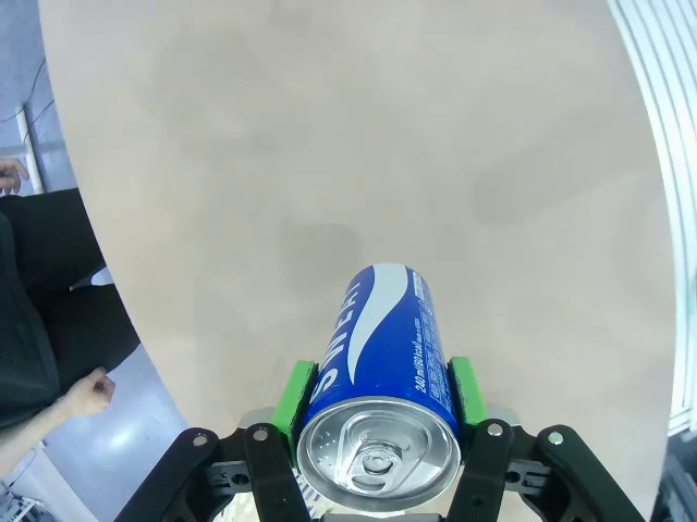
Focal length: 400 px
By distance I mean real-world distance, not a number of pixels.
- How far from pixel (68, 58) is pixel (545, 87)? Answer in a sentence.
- The segment joining pixel (545, 87) and pixel (68, 58) has a length of 52.6 cm.
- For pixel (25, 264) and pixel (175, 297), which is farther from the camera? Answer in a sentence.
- Checking pixel (25, 264) against pixel (175, 297), the farther from the camera turns out to be pixel (25, 264).
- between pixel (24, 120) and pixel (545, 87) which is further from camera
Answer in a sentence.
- Of pixel (24, 120) and pixel (545, 87), the one with the larger depth is pixel (24, 120).
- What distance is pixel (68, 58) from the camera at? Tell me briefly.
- The scene depth at pixel (68, 58) is 34.7 cm.
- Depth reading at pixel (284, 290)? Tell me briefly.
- Along the camera's viewing axis, pixel (284, 290) is 37.9 cm out.
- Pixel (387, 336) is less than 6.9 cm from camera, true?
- No.
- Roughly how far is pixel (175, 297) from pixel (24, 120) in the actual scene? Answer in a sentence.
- Measured point to point, pixel (175, 297) and pixel (24, 120) are 177.8 cm apart.
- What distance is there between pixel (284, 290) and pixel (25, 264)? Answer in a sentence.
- Pixel (25, 264) lies at a distance from pixel (284, 290) of about 49.3 cm.
